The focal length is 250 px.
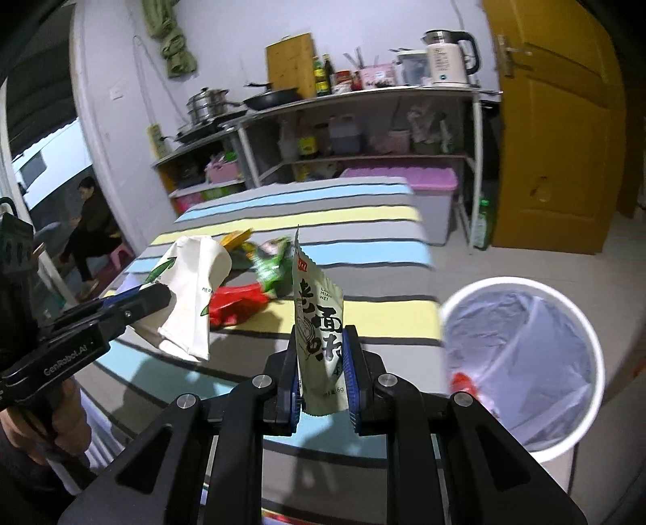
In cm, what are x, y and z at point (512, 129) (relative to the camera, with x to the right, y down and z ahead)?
(74.7, -55.4, 63.3)

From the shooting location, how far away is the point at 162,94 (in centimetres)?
108.2

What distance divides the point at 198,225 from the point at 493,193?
3.803 feet

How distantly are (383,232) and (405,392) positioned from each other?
0.283 m

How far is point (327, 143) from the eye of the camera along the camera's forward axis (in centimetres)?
121.7

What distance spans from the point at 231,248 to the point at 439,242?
40.38 inches

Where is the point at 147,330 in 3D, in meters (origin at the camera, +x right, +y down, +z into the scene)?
(-0.127, 0.043, 0.146)

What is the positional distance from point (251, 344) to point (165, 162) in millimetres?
1584

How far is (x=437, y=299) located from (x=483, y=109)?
4.099 feet

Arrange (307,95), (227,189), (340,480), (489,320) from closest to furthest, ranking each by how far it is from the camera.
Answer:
1. (340,480)
2. (489,320)
3. (307,95)
4. (227,189)

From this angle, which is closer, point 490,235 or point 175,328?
point 175,328

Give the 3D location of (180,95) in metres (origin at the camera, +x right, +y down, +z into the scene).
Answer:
(-1.017, -1.267, 1.240)

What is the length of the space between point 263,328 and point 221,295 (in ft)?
0.233

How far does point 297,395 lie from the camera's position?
2.88 inches

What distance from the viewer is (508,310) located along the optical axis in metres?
0.281

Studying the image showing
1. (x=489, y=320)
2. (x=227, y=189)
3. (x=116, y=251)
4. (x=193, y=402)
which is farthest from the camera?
(x=116, y=251)

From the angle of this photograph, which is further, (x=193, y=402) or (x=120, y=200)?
(x=120, y=200)

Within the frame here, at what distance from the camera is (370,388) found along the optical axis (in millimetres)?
74

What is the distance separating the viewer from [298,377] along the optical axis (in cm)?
8.1

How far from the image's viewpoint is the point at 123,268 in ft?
5.561

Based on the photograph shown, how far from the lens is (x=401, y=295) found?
239 millimetres

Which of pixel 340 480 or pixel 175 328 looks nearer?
pixel 340 480

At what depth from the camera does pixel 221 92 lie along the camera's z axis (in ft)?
3.423
